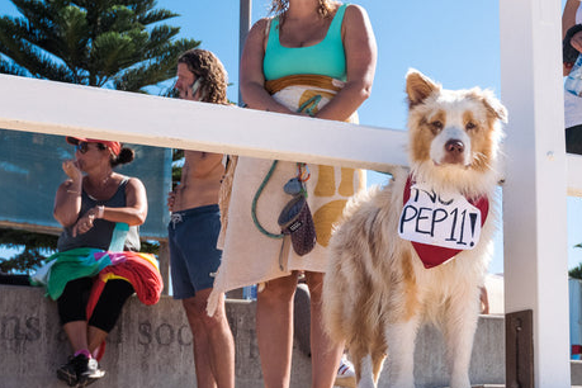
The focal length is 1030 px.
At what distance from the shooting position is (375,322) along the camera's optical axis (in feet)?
9.33

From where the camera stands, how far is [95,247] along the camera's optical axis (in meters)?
5.40

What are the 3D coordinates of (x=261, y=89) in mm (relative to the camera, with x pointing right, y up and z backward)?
(-96, 355, -3543)

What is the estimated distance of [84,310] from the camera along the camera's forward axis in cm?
552

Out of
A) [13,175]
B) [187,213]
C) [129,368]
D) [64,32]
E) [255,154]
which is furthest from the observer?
[64,32]

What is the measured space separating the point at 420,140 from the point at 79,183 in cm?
305

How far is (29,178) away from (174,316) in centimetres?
235

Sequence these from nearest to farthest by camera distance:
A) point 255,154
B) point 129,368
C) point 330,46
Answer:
point 255,154 < point 330,46 < point 129,368

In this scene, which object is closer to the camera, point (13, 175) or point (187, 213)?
point (187, 213)

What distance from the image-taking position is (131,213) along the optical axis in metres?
5.31

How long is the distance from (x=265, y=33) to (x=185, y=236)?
127cm

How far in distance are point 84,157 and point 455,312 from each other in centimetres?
308

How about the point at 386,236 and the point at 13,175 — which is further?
the point at 13,175

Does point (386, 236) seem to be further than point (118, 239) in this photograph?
No

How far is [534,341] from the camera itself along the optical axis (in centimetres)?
236

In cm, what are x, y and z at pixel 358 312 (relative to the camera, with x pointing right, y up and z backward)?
(19, -33, -289)

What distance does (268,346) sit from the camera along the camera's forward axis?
12.0ft

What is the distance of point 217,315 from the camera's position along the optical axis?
424cm

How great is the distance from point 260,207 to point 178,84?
4.36 ft

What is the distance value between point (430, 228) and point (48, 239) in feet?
52.4

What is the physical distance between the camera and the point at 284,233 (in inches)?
134

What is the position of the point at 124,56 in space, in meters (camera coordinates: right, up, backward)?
(-3.12, 2.62, -20.20)

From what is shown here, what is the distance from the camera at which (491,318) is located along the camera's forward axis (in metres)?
6.61
